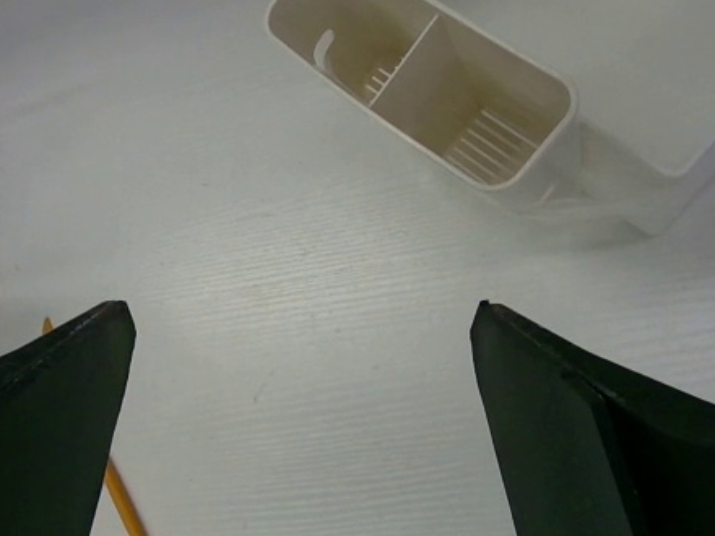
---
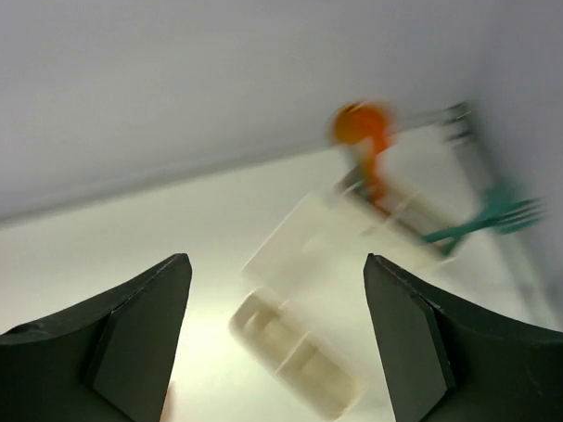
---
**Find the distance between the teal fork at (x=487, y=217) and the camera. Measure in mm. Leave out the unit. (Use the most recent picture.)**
320

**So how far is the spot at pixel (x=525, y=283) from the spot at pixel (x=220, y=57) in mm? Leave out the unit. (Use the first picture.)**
249

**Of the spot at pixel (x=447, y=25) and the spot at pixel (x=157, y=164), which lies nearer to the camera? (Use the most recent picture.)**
spot at pixel (x=447, y=25)

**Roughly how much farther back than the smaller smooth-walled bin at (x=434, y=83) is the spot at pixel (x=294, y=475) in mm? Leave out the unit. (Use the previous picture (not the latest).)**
99

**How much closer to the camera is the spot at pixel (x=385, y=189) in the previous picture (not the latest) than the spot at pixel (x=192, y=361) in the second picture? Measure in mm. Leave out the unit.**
78

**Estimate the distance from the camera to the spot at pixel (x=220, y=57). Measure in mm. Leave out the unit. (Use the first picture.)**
422

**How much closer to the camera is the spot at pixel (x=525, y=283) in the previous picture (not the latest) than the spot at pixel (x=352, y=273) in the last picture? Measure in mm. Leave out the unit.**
117

